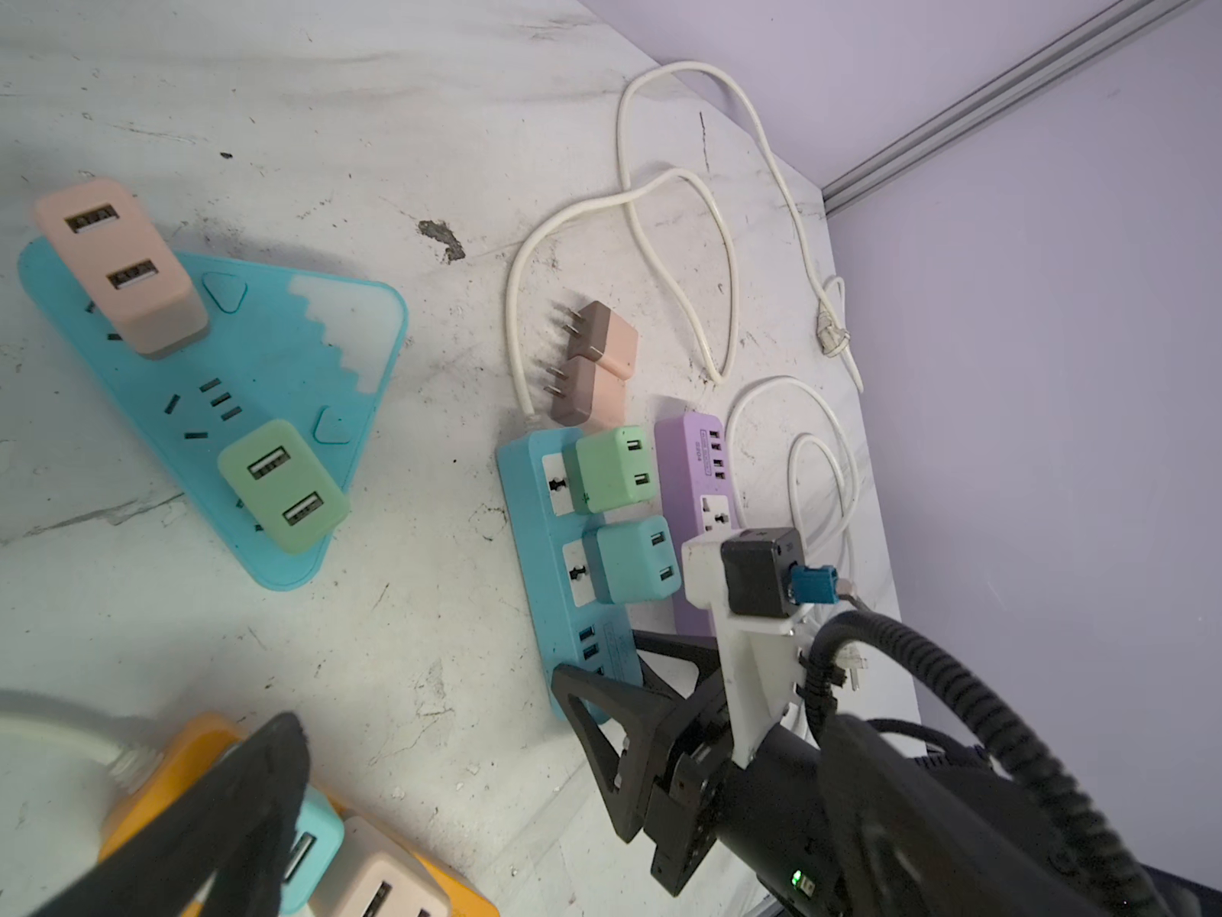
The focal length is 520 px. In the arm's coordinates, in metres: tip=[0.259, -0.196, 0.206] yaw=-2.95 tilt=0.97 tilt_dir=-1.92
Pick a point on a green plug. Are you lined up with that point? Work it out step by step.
Green plug: pixel (291, 494)
Spot straight below the gripper: (318, 683)
Gap right in the image ≈ -0.035 m
Gap up in the image ≈ 0.062 m
Image right, in the arm's axes = (cos(yaw), sin(yaw)) = (cos(-2.95), sin(-2.95)) = (-0.982, -0.190)
Image up, in the arm's axes = (-sin(yaw), cos(yaw)) = (0.190, -0.982)
Move = gap right * image right + gap up * image up = -0.035 * (-0.982, -0.190) + 0.062 * (0.190, -0.982) = (0.046, -0.054) m
Goal = tip + move = (0.259, -0.196) + (0.046, -0.054) = (0.305, -0.250) m
Distance to move = sqrt(0.046^2 + (-0.054)^2) = 0.071 m
Lined up (within 0.02 m)? 0.071 >= 0.02, so no
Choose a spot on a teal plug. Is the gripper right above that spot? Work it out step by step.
Teal plug: pixel (627, 549)
Spot straight below the gripper: (318, 683)
Gap right in the image ≈ 0.133 m
Gap up in the image ≈ 0.060 m
Image right, in the arm's axes = (cos(yaw), sin(yaw)) = (cos(-2.95), sin(-2.95)) = (-0.982, -0.190)
Image up, in the arm's axes = (-sin(yaw), cos(yaw)) = (0.190, -0.982)
Move = gap right * image right + gap up * image up = 0.133 * (-0.982, -0.190) + 0.060 * (0.190, -0.982) = (-0.119, -0.084) m
Goal = tip + move = (0.259, -0.196) + (-0.119, -0.084) = (0.140, -0.280) m
Distance to move = sqrt((-0.119)^2 + (-0.084)^2) = 0.146 m
Lined up (within 0.02 m)? 0.146 >= 0.02, so no
